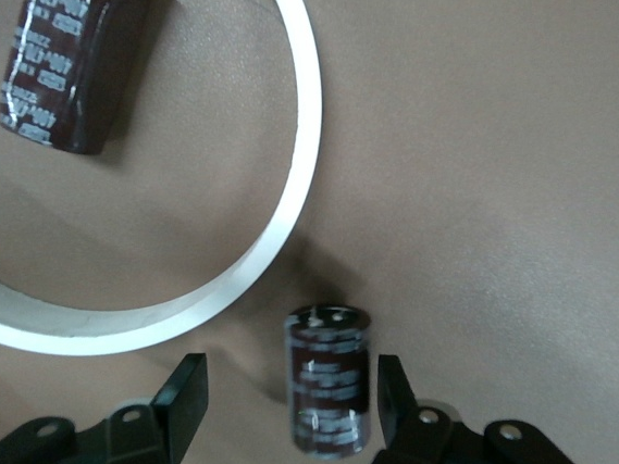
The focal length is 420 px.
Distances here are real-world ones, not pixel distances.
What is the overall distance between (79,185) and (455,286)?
5.72 inches

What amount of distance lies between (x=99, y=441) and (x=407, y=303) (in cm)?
11.0

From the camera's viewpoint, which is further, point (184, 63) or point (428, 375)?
point (428, 375)

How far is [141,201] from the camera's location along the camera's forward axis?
6.12 inches

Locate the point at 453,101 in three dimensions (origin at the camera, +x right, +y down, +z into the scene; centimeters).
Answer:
(5.1, -4.7, 14.9)

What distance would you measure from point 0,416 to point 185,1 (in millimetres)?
176

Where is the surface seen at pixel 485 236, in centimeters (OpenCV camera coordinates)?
(6.7, 0.2, 15.8)

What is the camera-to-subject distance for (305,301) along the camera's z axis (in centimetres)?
16.3

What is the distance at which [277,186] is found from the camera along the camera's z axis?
155mm

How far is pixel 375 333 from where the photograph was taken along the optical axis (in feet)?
0.542

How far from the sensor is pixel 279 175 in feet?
0.505

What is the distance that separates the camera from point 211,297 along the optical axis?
14.3 cm

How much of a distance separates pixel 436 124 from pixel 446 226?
0.124ft

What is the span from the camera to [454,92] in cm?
14.8

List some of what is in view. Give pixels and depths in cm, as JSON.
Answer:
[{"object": "upright electrolytic capacitor", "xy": [330, 378], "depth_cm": 14.1}]

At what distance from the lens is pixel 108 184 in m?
0.154

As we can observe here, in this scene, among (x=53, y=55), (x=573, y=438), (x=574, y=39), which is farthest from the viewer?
(x=573, y=438)

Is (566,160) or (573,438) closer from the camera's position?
(566,160)
